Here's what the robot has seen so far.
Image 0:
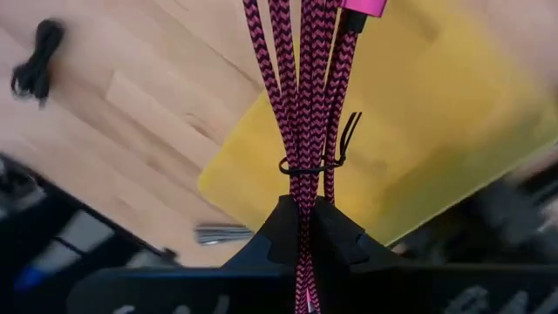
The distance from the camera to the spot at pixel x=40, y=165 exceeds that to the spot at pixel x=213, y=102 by 10.5 cm.
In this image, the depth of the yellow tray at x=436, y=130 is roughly 27.8 cm.
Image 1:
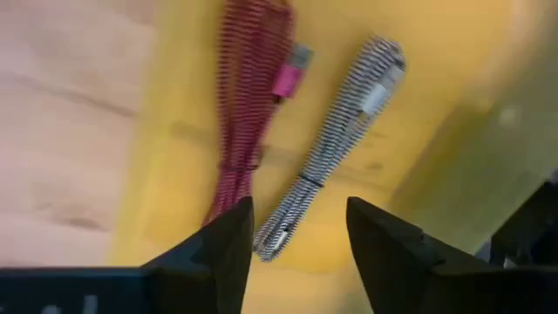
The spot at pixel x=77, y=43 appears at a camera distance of 14.2 cm.
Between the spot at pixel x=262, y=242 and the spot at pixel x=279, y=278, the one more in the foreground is the spot at pixel x=262, y=242.
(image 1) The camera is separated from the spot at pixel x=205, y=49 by 15.1 cm.
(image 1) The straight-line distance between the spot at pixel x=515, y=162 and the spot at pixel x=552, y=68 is 5.8 cm.
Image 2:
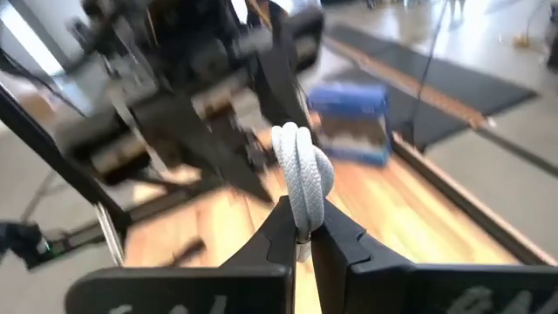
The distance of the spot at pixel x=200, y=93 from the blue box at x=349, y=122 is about 53.0 cm.
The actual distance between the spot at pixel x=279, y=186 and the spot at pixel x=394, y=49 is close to 308.9 cm.
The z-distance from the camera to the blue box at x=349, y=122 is 66.0 cm.
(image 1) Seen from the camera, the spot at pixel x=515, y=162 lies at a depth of 18.0 cm.
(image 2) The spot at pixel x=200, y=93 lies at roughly 17.9 cm from the camera.
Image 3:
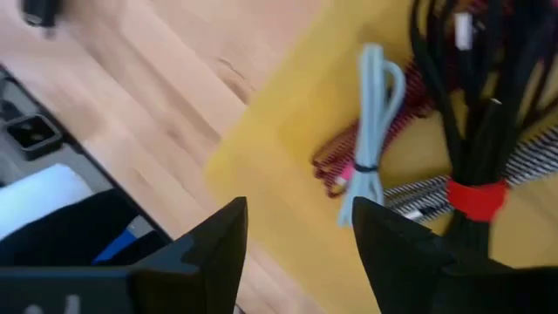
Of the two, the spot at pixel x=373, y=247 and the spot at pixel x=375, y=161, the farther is the spot at pixel x=375, y=161.
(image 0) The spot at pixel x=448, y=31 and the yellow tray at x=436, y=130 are 9.1 cm apart.
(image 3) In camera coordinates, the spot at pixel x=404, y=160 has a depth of 16.8 cm.
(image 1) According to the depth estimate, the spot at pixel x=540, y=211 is 15.2 cm from the camera.
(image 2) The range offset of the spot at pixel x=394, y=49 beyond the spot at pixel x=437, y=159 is 139.9 cm.
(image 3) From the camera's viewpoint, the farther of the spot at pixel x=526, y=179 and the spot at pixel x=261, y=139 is the spot at pixel x=261, y=139.
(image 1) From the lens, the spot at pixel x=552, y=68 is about 16.4 cm away.
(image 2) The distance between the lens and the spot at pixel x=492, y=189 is 153.3 cm.
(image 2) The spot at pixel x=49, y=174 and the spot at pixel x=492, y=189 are 398.3 cm apart.
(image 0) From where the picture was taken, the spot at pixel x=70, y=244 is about 48.0 cm away.
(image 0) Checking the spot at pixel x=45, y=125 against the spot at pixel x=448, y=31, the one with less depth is the spot at pixel x=448, y=31.
